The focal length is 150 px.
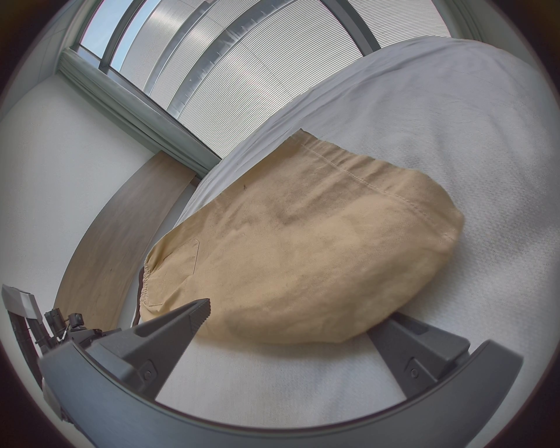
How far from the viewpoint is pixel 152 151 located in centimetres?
100.2

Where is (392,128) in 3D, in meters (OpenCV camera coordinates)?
(0.112, -0.094, 0.112)

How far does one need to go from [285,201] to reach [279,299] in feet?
0.336

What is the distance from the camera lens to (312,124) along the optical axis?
0.251 metres

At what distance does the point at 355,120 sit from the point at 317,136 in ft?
0.201

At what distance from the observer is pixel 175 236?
29.5 centimetres

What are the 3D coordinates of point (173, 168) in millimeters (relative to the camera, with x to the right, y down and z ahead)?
(-887, -462, 1055)

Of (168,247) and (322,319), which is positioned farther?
(168,247)

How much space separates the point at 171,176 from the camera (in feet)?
3.369

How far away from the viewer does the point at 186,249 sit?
0.264 metres

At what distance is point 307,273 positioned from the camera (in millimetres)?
74

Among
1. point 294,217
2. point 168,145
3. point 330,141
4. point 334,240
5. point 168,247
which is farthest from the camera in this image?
point 168,145

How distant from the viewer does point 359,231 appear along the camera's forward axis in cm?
6.8

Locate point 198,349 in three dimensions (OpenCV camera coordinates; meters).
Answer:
(-0.098, 0.150, 0.135)

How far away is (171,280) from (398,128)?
0.379m

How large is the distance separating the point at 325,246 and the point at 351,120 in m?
0.196

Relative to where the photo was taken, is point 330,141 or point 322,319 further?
point 330,141

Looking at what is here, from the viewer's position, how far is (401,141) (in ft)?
0.323

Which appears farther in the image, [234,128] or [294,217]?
[234,128]

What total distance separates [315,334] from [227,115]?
1.290 meters

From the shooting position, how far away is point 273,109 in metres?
0.908

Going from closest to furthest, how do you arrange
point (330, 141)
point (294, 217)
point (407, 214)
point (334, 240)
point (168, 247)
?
point (407, 214) → point (334, 240) → point (294, 217) → point (330, 141) → point (168, 247)

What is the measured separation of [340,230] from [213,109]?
50.94 inches
